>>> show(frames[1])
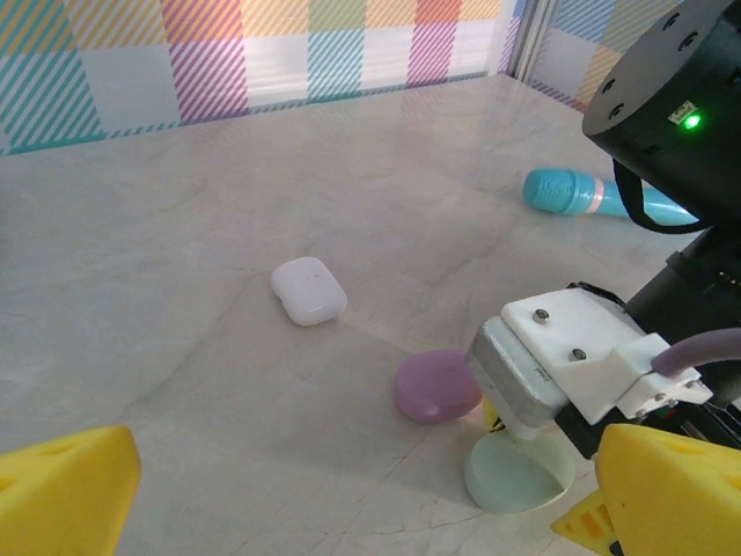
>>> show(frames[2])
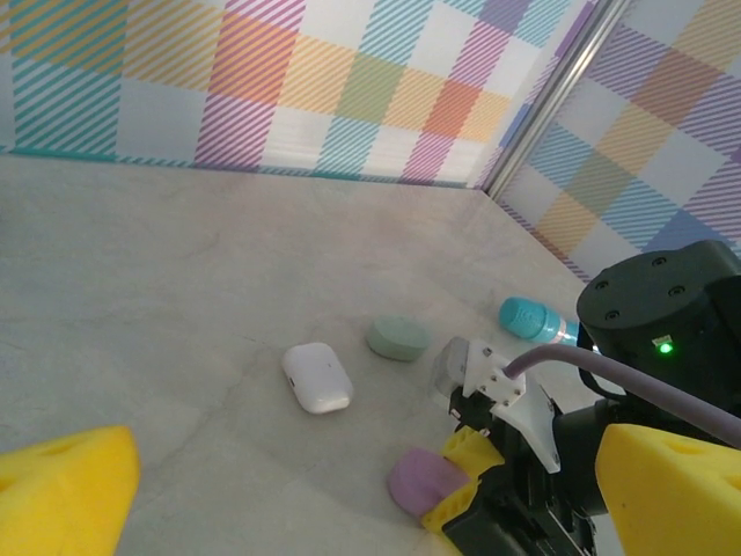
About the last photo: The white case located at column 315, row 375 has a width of 4 centimetres.
